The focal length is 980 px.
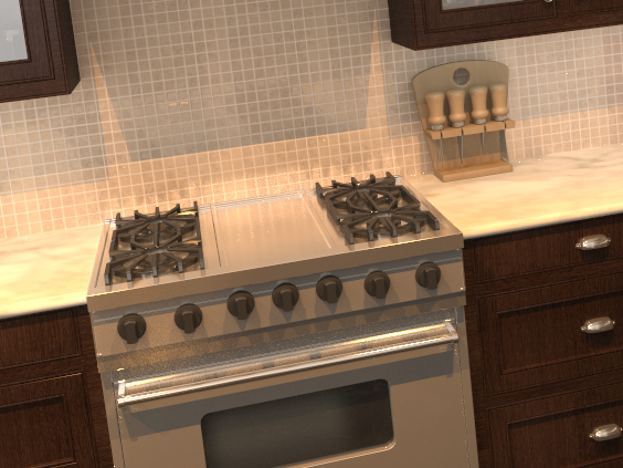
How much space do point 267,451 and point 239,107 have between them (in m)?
0.99

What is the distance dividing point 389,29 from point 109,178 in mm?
949

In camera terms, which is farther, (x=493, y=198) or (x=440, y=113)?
(x=440, y=113)

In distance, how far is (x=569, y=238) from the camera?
101 inches

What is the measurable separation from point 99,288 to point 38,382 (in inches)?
10.8

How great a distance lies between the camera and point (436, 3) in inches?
105

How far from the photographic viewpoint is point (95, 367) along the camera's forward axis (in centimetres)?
248

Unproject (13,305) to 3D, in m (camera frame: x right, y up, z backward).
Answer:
(-0.69, -0.16, -2.39)

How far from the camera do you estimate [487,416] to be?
2669 mm

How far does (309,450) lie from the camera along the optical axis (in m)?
2.62

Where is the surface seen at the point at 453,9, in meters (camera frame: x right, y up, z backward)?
(0.40, 0.62, -2.67)

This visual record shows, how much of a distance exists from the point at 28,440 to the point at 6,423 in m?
0.07

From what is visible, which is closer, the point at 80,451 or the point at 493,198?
the point at 80,451

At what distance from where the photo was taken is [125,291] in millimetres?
2356

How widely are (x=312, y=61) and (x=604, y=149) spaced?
998 mm

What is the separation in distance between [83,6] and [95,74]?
0.20m

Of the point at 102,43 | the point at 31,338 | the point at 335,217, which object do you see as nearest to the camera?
the point at 31,338

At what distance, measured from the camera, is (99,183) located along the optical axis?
2958 millimetres

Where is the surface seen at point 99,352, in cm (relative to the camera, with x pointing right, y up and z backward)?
(-49, -27, -241)

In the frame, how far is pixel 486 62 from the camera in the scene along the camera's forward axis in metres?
2.96

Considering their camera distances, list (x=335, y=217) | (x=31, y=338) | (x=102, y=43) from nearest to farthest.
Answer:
(x=31, y=338)
(x=335, y=217)
(x=102, y=43)

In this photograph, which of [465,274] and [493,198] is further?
[493,198]

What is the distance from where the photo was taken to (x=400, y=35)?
2.83 m
